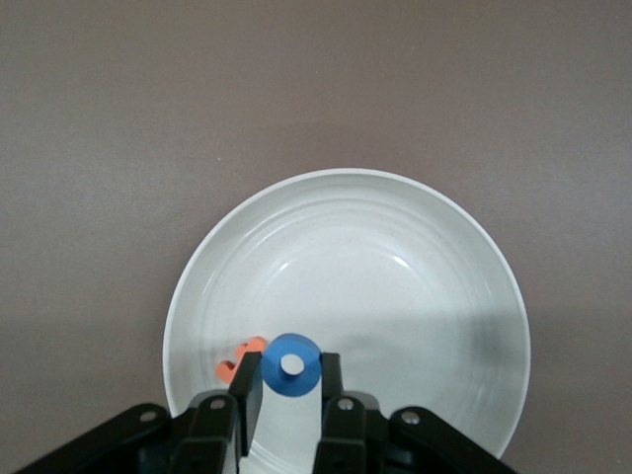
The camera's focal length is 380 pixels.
The camera is separated from pixel <393, 71> by 9 inches.
Pixel <188, 180> lies at roughly 9 inches from the camera.
The depth at pixel <597, 198> is 9 inches.
The depth at pixel <608, 284> is 9 inches.
